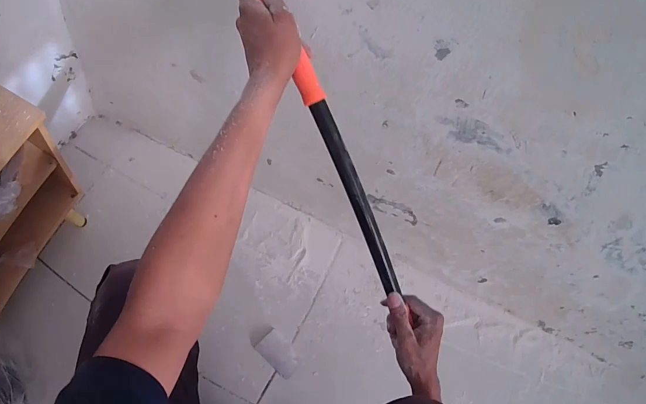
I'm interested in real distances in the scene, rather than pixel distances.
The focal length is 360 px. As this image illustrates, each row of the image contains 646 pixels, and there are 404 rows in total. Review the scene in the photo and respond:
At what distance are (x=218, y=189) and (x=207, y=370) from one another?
1.648 ft

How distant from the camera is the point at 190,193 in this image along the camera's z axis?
31.5cm

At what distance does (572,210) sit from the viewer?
50.8 cm

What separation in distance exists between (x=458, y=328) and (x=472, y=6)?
2.360ft

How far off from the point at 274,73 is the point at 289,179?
17.94 inches

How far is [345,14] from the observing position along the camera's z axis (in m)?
0.423

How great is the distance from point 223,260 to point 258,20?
0.246 m

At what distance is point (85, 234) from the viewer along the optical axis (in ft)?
2.311

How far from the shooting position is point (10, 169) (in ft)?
1.440

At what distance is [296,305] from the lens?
29.63 inches

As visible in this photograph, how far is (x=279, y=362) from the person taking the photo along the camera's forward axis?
0.683 metres

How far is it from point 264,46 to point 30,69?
25.98 inches

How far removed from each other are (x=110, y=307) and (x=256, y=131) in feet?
0.799

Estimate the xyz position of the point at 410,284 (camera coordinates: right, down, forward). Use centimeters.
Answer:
(21.7, 20.0, 85.1)

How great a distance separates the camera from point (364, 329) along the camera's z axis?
764mm

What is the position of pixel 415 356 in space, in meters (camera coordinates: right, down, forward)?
(0.128, 0.203, 0.435)

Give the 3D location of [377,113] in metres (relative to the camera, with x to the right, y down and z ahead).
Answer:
(0.087, -0.133, 0.539)

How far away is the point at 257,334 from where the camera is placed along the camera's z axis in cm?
70.3
